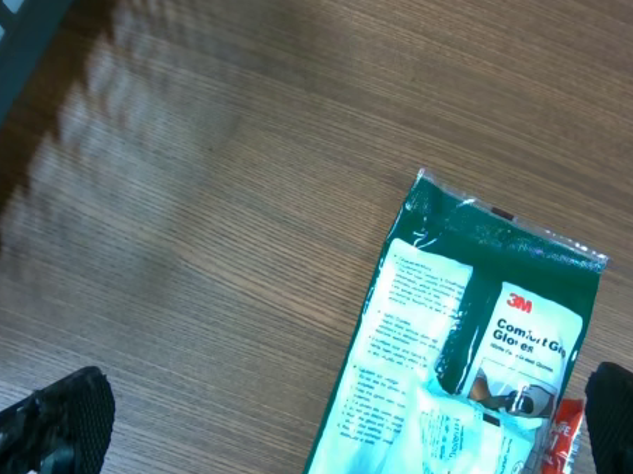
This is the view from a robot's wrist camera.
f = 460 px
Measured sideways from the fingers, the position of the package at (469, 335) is 0.070 meters right.
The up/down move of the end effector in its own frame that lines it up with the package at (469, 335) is 0.100 meters down.
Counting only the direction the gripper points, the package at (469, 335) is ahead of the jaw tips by 0.142 meters.
